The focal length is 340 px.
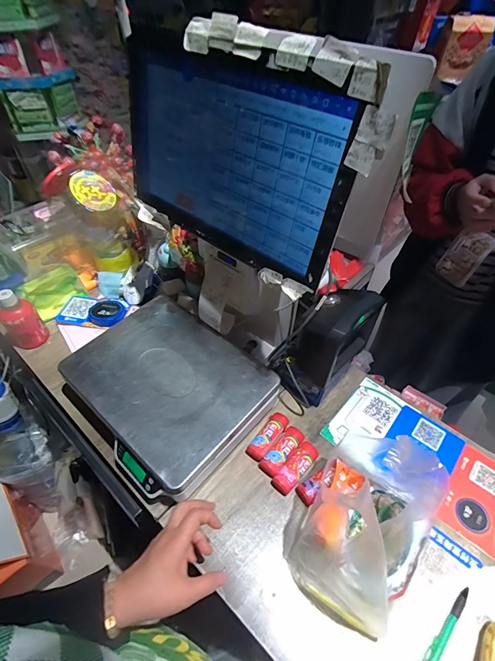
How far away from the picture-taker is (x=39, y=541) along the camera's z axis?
1.275 m

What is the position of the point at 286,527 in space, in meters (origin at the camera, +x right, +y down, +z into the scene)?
(0.063, 0.316, 0.550)

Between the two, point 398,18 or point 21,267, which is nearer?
point 21,267

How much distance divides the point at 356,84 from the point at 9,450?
1.313 m

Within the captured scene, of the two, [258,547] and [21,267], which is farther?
[21,267]

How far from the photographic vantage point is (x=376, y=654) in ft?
1.492

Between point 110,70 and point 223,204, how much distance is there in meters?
1.162

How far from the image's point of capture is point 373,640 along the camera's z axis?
0.460 meters

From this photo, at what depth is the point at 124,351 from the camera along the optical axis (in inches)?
26.24

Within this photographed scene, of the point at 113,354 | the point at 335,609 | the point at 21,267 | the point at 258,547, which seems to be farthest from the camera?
the point at 21,267

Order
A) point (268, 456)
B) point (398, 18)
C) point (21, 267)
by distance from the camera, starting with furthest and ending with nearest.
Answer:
1. point (398, 18)
2. point (21, 267)
3. point (268, 456)

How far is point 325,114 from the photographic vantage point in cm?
35.2

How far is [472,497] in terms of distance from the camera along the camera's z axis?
1.928 ft

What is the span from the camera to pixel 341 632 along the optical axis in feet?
1.537

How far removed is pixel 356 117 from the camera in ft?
1.077

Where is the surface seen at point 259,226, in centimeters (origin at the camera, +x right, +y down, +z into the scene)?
(1.7, -14.1, 46.4)

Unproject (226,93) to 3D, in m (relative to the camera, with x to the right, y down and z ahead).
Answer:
(-0.024, -0.279, 0.403)

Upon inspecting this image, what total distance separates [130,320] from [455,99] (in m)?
0.841

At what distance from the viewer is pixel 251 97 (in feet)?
1.261

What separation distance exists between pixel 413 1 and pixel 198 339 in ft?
8.609

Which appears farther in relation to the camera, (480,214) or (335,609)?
(480,214)

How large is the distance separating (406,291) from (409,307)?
56mm

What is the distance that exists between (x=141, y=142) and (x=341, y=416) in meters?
0.614
